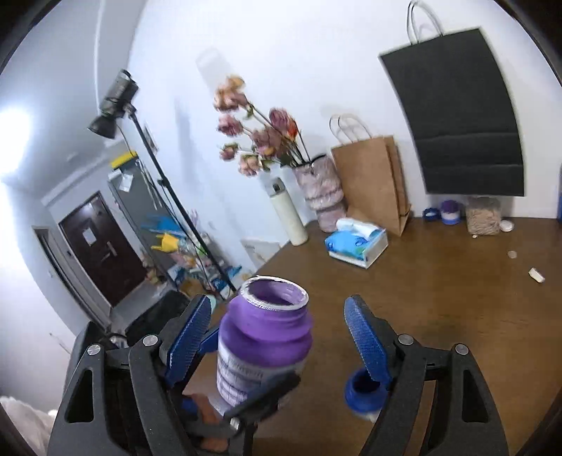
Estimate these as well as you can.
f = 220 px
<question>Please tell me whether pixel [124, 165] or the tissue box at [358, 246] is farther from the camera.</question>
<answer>pixel [124, 165]</answer>
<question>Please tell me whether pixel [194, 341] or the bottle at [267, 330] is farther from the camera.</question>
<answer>the bottle at [267, 330]</answer>
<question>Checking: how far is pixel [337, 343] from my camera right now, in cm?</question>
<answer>approximately 34.2 centimetres</answer>
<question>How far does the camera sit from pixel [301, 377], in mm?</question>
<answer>approximately 312 millimetres</answer>
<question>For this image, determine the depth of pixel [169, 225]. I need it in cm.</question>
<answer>approximately 228.7 centimetres</answer>
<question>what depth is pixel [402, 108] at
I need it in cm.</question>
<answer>approximately 32.6 centimetres</answer>
